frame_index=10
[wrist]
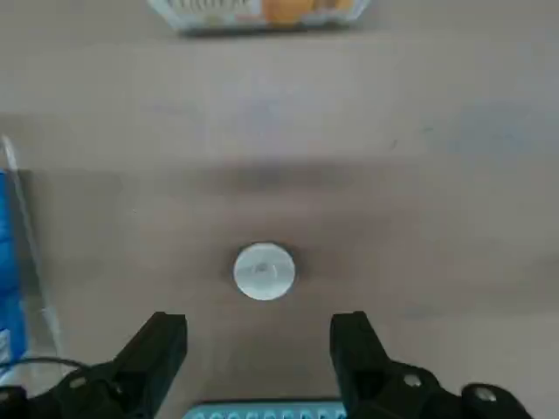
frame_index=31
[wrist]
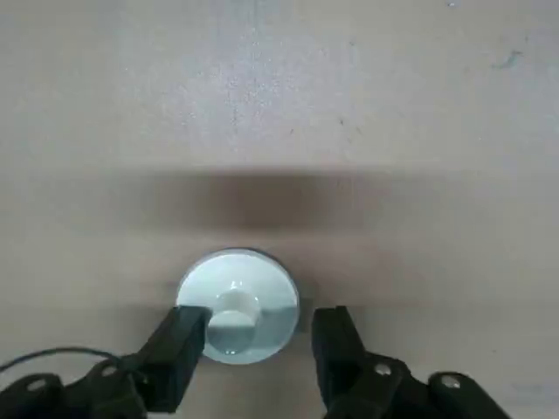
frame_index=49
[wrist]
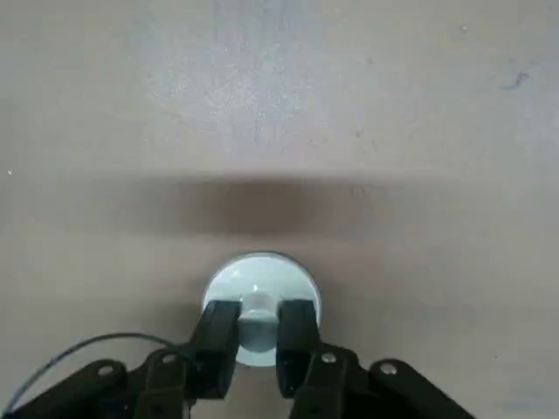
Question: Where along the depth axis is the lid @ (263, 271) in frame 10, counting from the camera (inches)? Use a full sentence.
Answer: The lid @ (263, 271) in frame 10 is at a depth of 13.6 inches.

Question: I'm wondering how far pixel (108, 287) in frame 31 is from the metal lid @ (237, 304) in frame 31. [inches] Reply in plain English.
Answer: Straight-line distance, the metal lid @ (237, 304) in frame 31 to pixel (108, 287) in frame 31: 2.8 inches.

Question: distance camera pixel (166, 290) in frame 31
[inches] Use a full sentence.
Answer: From the lens, pixel (166, 290) in frame 31 is about 6.7 inches away.

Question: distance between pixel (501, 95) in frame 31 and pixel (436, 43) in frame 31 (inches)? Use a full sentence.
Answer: The direct distance between pixel (501, 95) in frame 31 and pixel (436, 43) in frame 31 works out to 1.5 inches.

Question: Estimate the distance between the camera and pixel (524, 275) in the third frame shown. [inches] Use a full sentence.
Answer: From the lens, pixel (524, 275) in the third frame shown is about 7.1 inches away.

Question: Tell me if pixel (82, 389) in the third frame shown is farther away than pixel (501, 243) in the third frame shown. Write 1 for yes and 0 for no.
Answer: 0

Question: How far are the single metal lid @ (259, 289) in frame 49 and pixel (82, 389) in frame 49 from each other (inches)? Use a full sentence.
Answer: The real-world distance between the single metal lid @ (259, 289) in frame 49 and pixel (82, 389) in frame 49 is approximately 3.2 inches.

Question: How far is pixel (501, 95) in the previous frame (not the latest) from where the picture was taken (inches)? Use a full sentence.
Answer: Pixel (501, 95) in the previous frame (not the latest) has a depth from the camera of 6.1 inches.

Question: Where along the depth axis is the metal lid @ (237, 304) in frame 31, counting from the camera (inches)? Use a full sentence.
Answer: From the lens, the metal lid @ (237, 304) in frame 31 is about 5.8 inches away.

